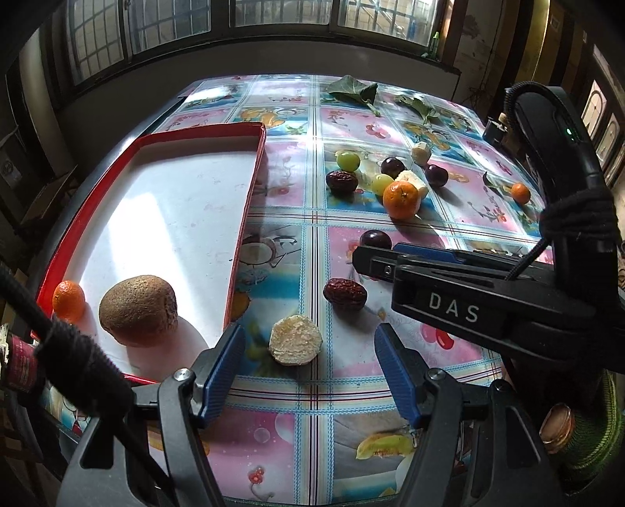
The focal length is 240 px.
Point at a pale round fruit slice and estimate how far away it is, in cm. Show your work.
Position in the image: (296, 338)
Edge pixels: (268, 349), (319, 332)
Apparent size = sqrt((319 - 268)^2 + (349 - 332)^2) = 54 px
Actual size: about 3.1 cm
Distance from the camera = focal length * actual size / apparent size = 240 * 3.1 / 54 = 13.8 cm
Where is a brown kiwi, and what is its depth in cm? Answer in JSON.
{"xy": [137, 309], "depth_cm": 11.1}
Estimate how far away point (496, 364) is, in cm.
14.0
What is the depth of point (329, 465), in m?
0.104
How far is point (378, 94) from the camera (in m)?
0.444
